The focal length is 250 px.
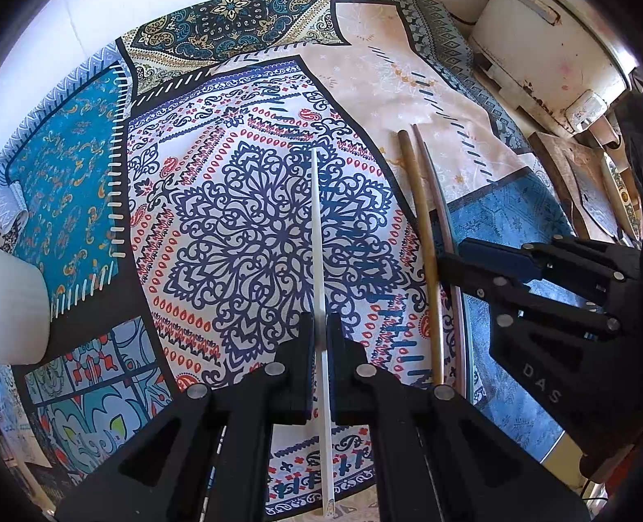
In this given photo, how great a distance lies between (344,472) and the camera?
10.8 cm

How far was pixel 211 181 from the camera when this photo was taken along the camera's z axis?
0.469 feet

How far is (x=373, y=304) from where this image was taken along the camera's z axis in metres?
0.136

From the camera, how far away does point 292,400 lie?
70 millimetres

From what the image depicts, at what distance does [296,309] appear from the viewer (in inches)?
5.11

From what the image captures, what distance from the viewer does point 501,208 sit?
168 millimetres

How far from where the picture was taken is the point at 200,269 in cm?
12.9

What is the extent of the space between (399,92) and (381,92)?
2.0 centimetres

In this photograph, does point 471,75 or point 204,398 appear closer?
point 204,398

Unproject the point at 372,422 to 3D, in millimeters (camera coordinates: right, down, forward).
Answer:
(16, 49, 64)

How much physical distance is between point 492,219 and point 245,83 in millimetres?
234

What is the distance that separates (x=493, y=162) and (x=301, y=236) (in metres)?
0.193

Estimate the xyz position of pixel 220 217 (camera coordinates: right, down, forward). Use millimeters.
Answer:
(-59, -25, 137)

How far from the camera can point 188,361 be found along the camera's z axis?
0.115 m

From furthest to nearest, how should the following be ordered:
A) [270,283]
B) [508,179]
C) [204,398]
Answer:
[508,179] → [270,283] → [204,398]

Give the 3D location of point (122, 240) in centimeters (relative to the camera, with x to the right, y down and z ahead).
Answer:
(-12.9, -1.3, 12.4)

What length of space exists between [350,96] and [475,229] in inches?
5.72

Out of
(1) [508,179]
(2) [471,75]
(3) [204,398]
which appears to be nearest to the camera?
(3) [204,398]

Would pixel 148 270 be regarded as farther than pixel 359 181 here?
No

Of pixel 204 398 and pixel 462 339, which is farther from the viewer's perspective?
pixel 462 339

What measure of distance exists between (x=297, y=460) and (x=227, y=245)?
0.130 metres

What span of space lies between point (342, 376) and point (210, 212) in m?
0.116

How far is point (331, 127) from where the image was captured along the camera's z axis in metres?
0.162
